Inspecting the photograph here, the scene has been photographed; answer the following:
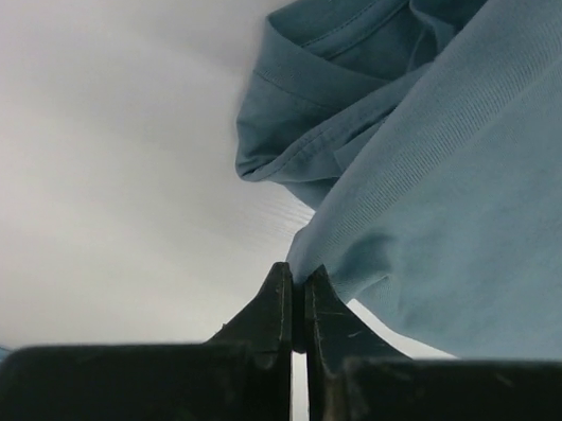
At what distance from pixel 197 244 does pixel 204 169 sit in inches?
1.91

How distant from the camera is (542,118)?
0.556 ft

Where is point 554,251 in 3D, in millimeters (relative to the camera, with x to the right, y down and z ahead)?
(138, 21, 201)

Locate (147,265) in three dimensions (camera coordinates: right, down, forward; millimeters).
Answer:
(-83, 35, 261)

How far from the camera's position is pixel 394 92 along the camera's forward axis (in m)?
0.187

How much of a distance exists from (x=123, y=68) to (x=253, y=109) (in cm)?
6.9

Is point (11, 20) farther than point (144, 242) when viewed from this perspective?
No

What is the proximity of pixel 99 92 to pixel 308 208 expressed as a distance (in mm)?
125

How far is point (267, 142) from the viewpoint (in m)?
0.213

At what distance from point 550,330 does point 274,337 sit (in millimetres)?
214

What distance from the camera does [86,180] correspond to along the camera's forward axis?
0.241 m

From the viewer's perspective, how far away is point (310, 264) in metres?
0.129

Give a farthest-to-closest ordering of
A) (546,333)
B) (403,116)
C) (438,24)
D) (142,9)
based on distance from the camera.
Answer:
1. (546,333)
2. (142,9)
3. (438,24)
4. (403,116)

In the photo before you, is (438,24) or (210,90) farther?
(210,90)

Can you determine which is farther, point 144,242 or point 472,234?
point 144,242

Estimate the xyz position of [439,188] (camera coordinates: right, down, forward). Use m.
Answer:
(0.070, -0.010, 0.179)

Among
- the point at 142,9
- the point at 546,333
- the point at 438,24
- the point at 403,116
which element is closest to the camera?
the point at 403,116

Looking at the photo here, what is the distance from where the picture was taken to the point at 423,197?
7.08 inches

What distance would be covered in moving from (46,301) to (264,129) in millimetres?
199

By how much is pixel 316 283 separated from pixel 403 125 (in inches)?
2.15

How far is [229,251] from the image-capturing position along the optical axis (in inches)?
9.79

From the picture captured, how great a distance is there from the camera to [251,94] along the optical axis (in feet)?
0.674

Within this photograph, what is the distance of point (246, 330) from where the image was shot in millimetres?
86
